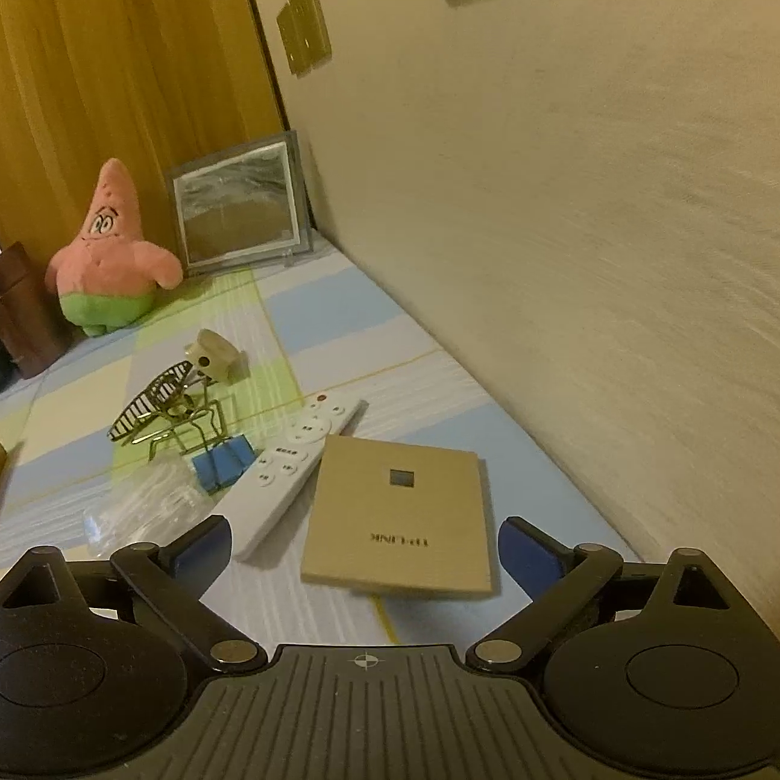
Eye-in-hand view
[request] If the image were rotated a full 360 degrees, which side would the white remote be on, left or right?
A) left
B) right
[reply] A)
[request] Is a small rightward camera yaw a good way to centre the white remote?
A) yes
B) no
[reply] B)
